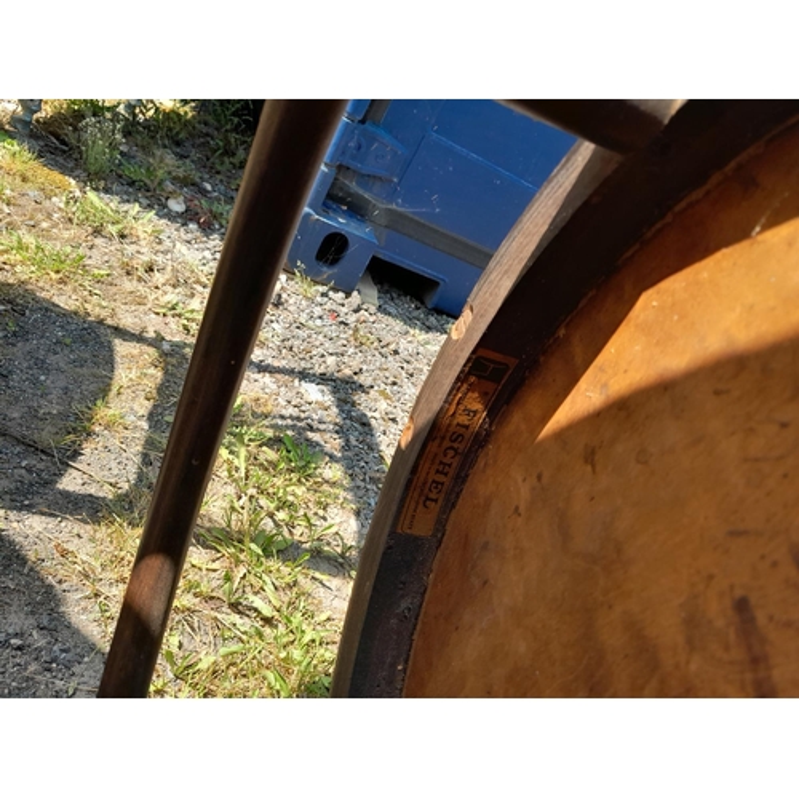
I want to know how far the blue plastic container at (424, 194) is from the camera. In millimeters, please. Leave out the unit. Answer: 2495
